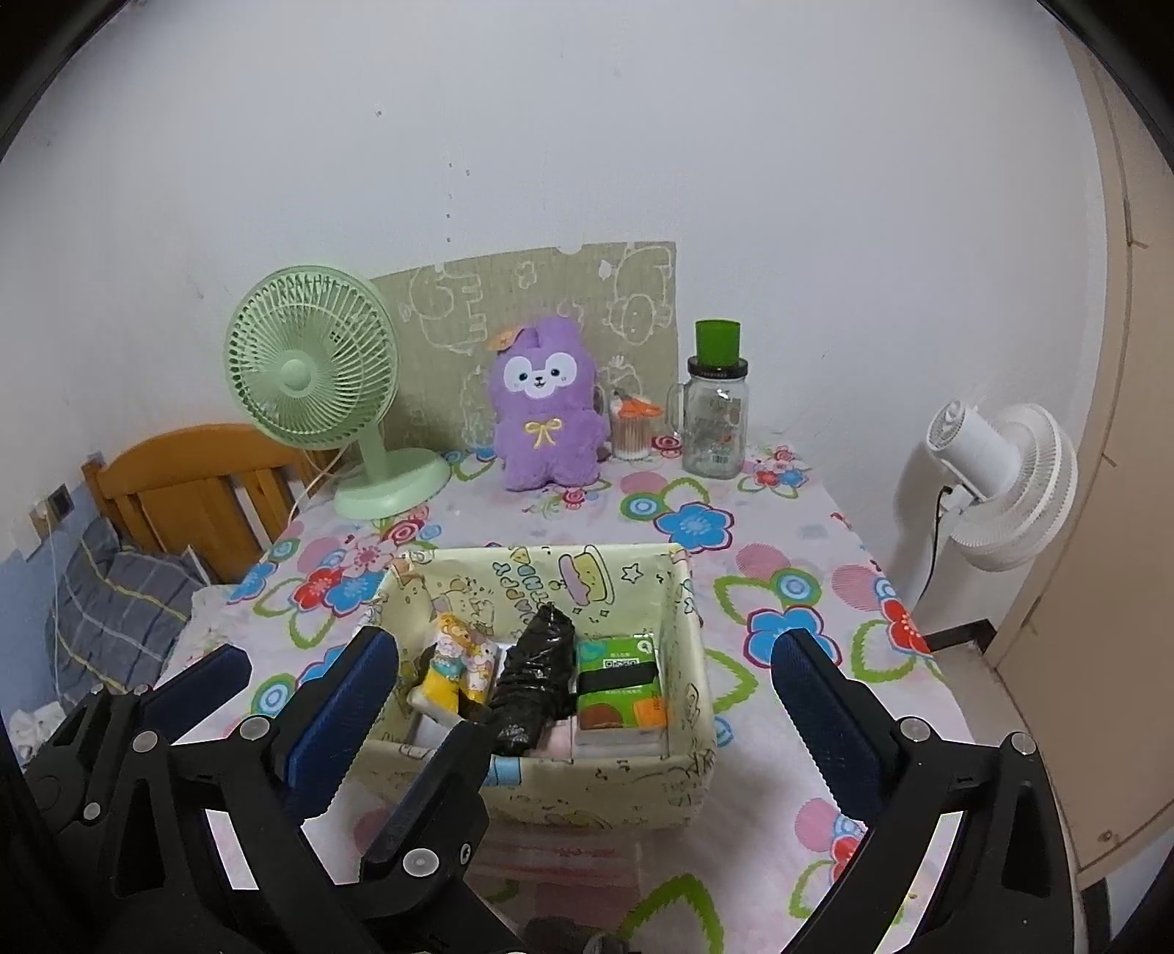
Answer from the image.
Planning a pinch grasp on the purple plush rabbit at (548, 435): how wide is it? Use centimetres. Around 12 centimetres, I'd say.
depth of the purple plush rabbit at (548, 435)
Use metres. Around 0.52 metres.
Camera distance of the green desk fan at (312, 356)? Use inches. 15 inches or so.
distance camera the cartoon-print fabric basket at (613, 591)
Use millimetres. 292 millimetres or so.
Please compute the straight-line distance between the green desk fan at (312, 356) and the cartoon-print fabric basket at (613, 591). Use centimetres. About 36 centimetres, straight-line.
